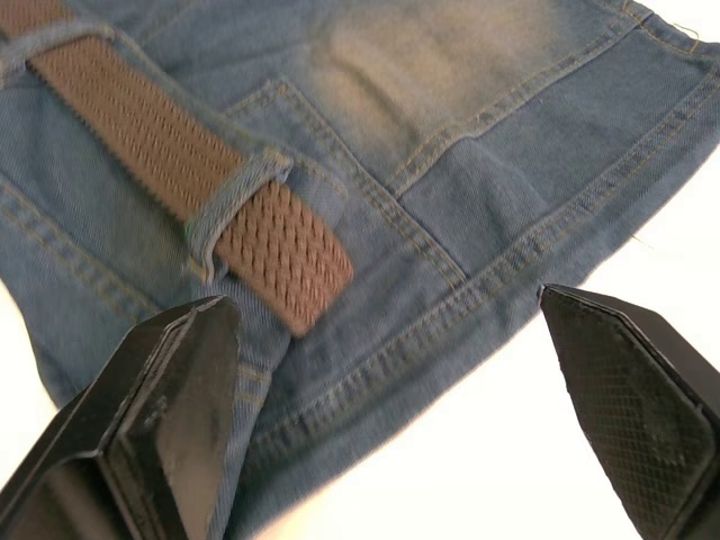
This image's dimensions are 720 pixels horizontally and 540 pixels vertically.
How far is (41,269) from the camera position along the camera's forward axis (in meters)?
0.177

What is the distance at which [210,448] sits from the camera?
7.5 cm

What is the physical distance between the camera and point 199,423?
71mm

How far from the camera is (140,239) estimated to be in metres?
0.184

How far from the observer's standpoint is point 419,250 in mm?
196

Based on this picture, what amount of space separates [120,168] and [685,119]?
0.293 metres

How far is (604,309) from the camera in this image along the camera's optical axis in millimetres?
78

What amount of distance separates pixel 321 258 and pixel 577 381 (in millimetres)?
102

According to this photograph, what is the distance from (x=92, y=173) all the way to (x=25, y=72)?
0.233 feet

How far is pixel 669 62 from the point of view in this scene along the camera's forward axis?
10.13 inches

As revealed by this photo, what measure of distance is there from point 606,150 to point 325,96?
15.0 centimetres

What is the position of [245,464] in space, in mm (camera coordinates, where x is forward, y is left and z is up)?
(155, 40, -70)

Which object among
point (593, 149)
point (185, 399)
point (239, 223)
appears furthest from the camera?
point (593, 149)

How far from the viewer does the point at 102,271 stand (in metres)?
0.178

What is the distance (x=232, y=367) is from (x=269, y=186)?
0.299 feet

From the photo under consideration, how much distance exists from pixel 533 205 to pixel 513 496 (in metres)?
0.127

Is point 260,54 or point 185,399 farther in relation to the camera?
point 260,54

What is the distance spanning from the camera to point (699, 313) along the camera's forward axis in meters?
0.196

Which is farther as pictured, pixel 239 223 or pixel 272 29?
pixel 272 29

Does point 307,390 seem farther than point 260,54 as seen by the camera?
No

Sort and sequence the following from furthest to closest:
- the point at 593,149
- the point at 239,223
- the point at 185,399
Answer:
1. the point at 593,149
2. the point at 239,223
3. the point at 185,399

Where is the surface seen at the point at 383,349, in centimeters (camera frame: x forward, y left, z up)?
(17.5, -0.9, -3.3)

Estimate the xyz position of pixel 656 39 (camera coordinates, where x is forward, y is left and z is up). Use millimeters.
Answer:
(266, -182, 139)
